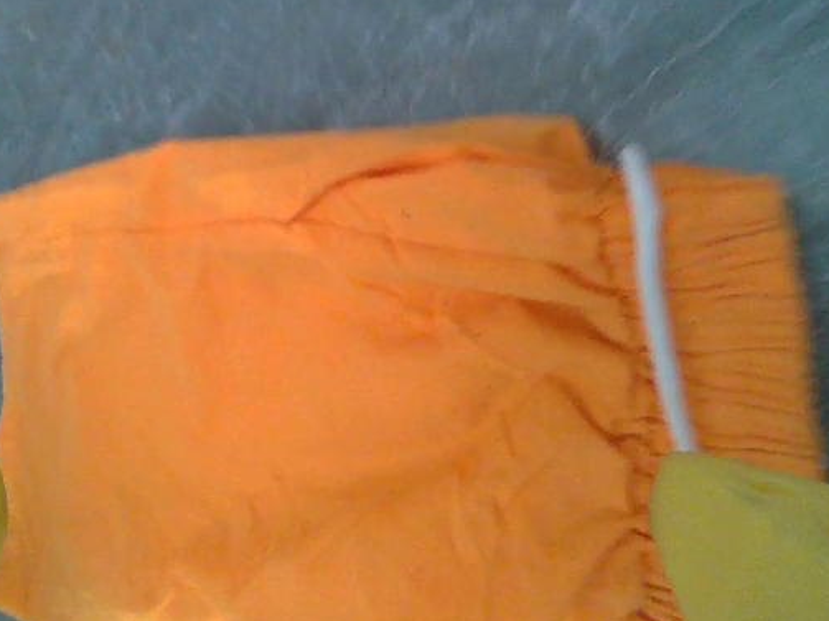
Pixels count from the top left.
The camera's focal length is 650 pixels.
(1) Tell me how far into the scene the orange shorts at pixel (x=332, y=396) sits, measured from the camera.
Solution: ~26.0 centimeters
(2) how far ahead of the gripper tips is the white drawstring along its axis
Solution: ~7.5 centimeters
(3) Is the gripper pointing at the white drawstring tightly enough, meaning within 3.5 centimeters? Answer yes or no.
Solution: No
